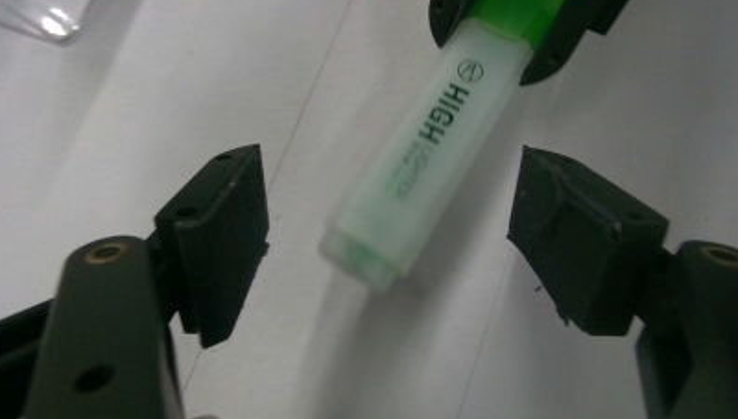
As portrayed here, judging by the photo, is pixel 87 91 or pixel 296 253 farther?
pixel 87 91

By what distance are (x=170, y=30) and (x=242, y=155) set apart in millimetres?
117

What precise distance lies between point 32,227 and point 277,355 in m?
0.122

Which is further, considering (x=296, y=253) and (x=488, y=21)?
(x=296, y=253)

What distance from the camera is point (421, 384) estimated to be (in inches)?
5.29

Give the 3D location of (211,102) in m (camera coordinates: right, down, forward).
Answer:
(-0.067, -0.045, 0.168)

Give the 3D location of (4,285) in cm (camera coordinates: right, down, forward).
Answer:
(-15.2, 3.2, 16.3)

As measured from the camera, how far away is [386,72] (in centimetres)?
16.1

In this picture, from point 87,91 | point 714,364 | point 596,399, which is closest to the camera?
point 714,364

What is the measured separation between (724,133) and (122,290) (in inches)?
7.23

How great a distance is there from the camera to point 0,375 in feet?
0.201

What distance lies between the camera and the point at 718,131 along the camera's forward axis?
13.9 centimetres

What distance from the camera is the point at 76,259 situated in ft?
0.237

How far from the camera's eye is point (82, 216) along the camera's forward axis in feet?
0.543

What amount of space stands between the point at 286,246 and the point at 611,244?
109 millimetres

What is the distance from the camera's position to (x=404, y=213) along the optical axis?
105mm

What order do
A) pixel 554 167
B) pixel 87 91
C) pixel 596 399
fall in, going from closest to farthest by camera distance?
1. pixel 554 167
2. pixel 596 399
3. pixel 87 91

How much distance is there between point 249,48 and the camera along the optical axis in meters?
0.171

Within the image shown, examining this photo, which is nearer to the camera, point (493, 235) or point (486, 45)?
point (486, 45)

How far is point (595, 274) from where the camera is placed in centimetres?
7.9

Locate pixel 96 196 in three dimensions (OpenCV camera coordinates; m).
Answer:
(-0.115, -0.005, 0.166)

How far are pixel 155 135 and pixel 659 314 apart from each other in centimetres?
18.0

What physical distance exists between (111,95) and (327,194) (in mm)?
111
